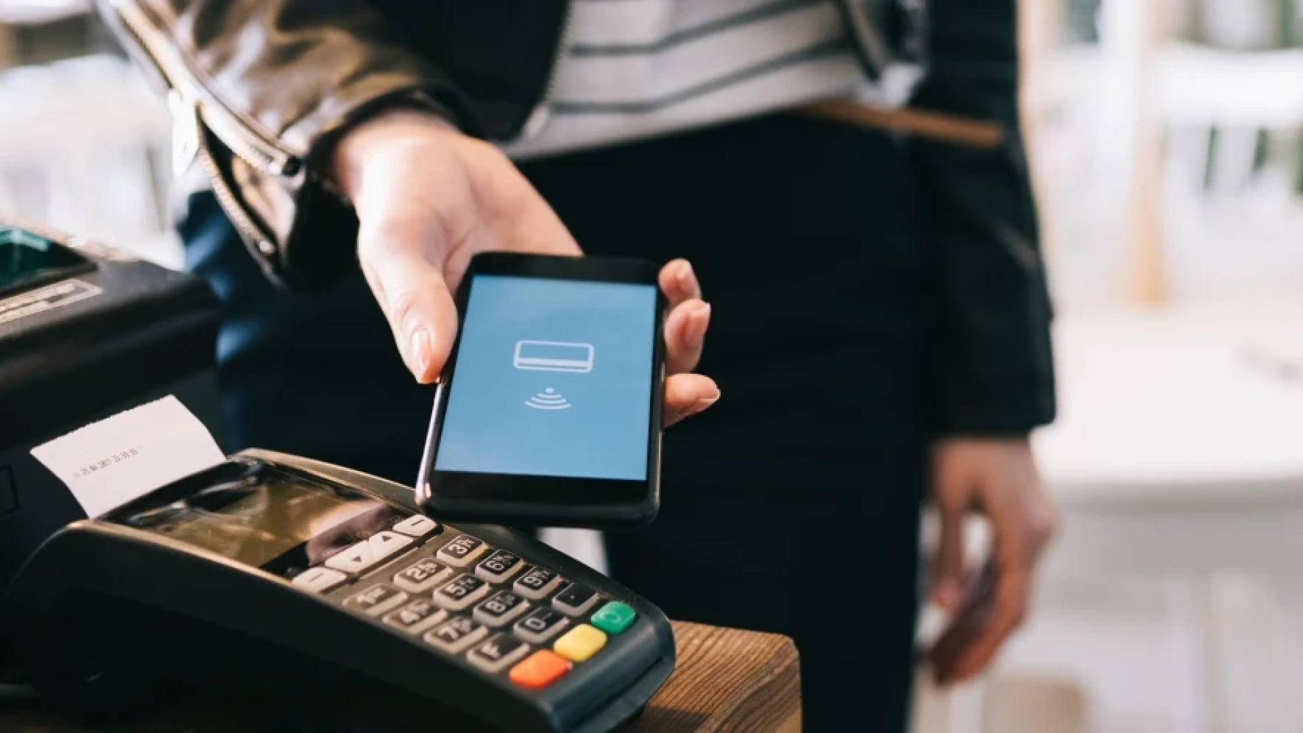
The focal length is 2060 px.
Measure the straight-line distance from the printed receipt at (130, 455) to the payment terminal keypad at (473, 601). 14.9 centimeters or so.
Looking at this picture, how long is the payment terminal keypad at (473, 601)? Roughly 9.2 centimeters at its longest.
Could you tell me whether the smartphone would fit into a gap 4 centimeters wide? No.
